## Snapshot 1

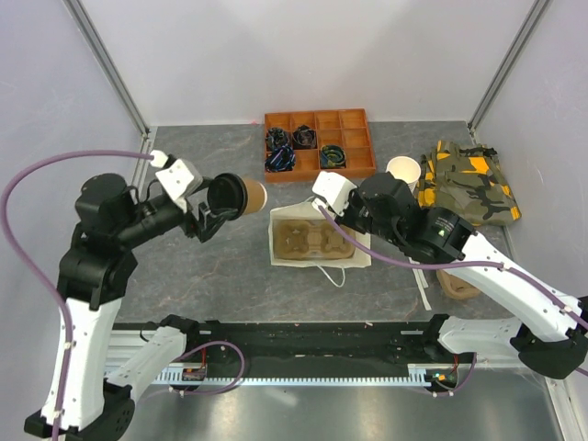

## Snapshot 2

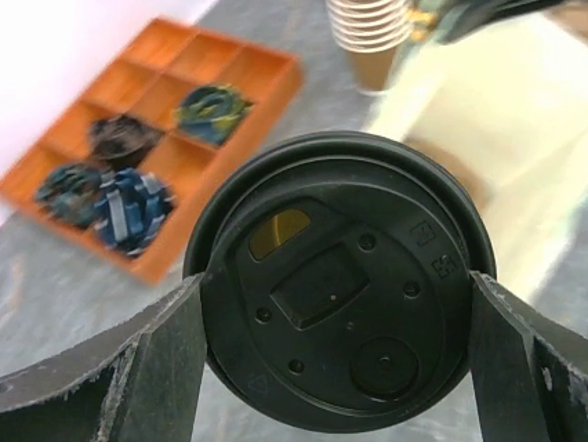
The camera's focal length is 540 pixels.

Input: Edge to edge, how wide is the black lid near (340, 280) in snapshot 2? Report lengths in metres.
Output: 0.078 m
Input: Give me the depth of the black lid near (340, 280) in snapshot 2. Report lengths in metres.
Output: 0.142 m
